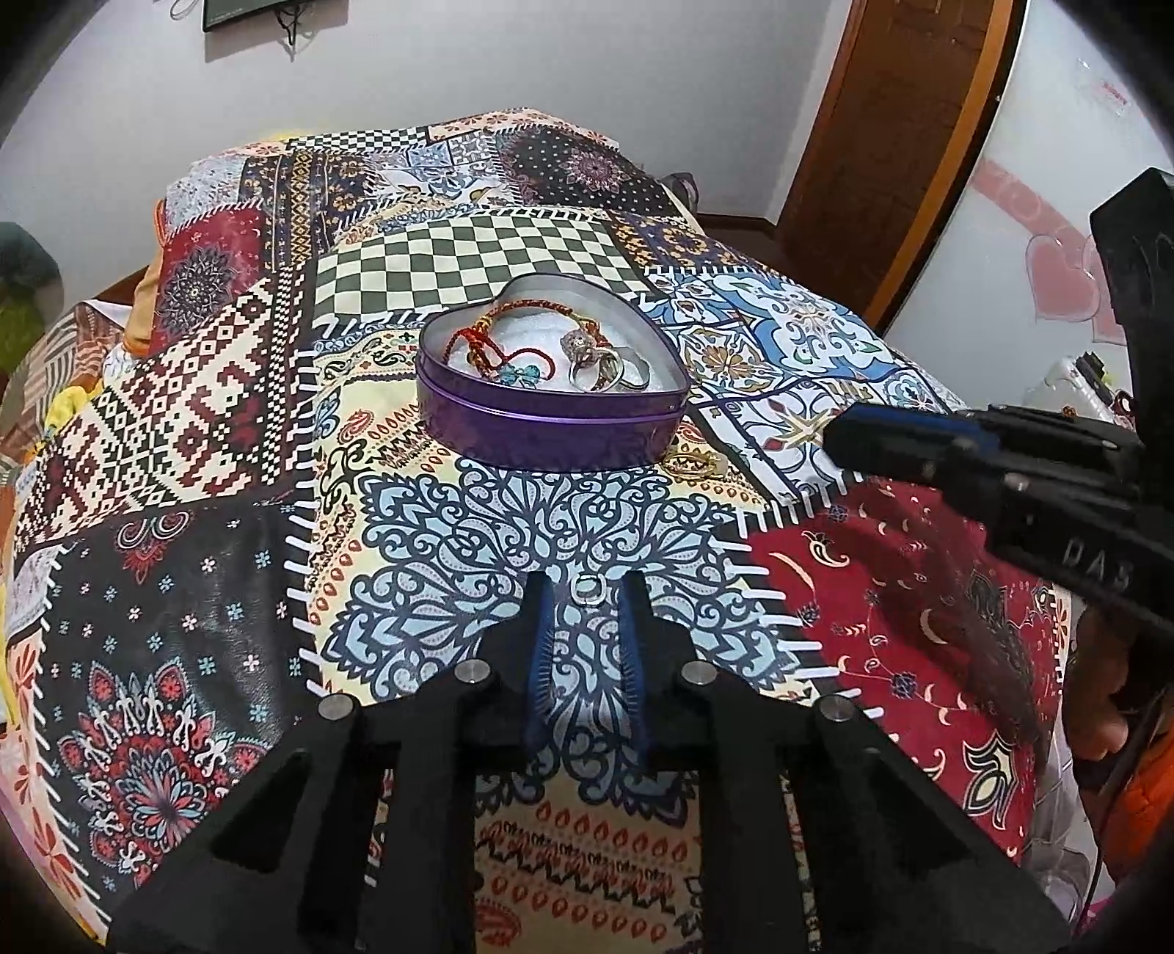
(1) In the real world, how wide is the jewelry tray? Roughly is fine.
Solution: 10cm
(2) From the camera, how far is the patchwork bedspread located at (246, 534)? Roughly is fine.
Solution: 13cm
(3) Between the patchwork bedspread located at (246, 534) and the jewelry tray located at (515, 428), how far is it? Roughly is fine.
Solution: 11cm
